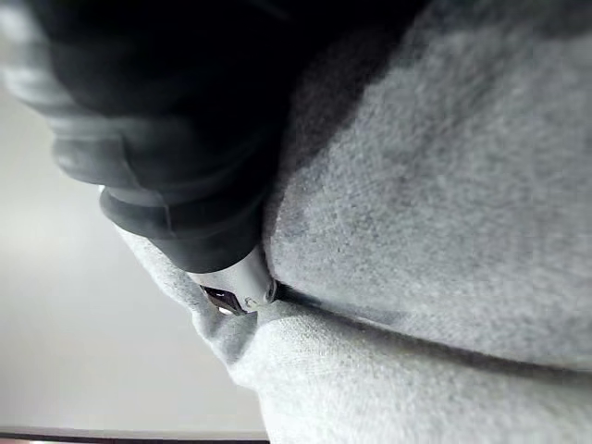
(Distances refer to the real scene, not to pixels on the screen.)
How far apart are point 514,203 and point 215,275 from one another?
7.0 cm

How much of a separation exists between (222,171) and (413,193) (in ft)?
0.135

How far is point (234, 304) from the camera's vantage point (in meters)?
0.097

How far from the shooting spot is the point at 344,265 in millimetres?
71

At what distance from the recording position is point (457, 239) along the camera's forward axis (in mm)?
59

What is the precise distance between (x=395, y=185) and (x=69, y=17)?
62mm

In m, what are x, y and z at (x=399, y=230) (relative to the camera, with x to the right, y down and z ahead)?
(0.026, -0.001, 0.064)

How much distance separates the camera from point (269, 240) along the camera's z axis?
2.91 inches

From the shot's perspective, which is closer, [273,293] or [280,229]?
[280,229]

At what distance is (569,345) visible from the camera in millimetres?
56

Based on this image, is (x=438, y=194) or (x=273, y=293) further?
(x=273, y=293)

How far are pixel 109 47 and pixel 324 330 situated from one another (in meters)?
0.079

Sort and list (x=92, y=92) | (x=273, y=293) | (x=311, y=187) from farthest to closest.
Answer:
(x=273, y=293), (x=311, y=187), (x=92, y=92)

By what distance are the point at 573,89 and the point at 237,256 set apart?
0.071 metres

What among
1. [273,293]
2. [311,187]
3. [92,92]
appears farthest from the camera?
[273,293]

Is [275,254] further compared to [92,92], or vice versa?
[275,254]

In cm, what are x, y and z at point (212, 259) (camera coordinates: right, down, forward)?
(-1.9, 0.7, 7.1)

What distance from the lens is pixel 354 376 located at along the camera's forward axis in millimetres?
74

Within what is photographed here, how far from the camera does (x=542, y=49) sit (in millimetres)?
43

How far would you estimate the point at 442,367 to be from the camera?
0.072 m

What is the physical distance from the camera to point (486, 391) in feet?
0.212

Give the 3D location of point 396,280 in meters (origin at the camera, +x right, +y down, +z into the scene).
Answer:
(0.027, 0.012, 0.070)

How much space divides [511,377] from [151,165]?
0.300 ft
